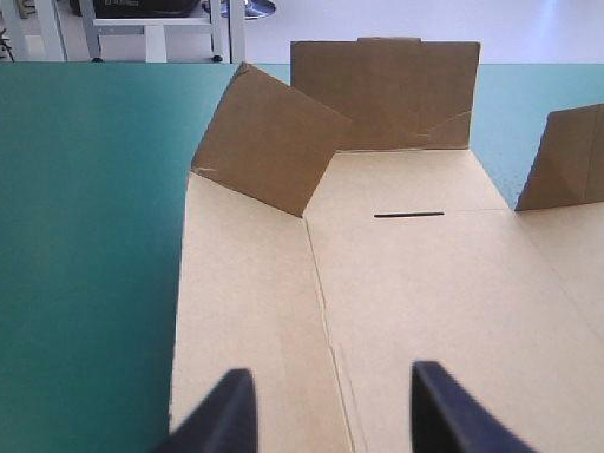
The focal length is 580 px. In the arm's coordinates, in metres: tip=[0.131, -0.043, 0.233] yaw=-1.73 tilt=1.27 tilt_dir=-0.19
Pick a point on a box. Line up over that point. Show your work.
Box: at (451, 307)
Where the gripper would land: below the image
Gap right in the image ≈ 0.102 m
Gap up in the image ≈ 0.218 m
Image right, in the arm's axes = (cos(yaw), sin(yaw)) = (cos(-1.73), sin(-1.73)) = (-0.159, -0.987)
Image up, in the arm's axes = (-sin(yaw), cos(yaw)) = (0.987, -0.159)
Move = gap right * image right + gap up * image up = 0.102 * (-0.159, -0.987) + 0.218 * (0.987, -0.159) = (0.199, -0.135) m
Goal = tip + move = (0.131, -0.043) + (0.199, -0.135) = (0.330, -0.178) m
Length of the move = sqrt(0.199^2 + (-0.135)^2) = 0.240 m
Lined up to begin with (within 0.02 m)? 0.240 >= 0.02, so no
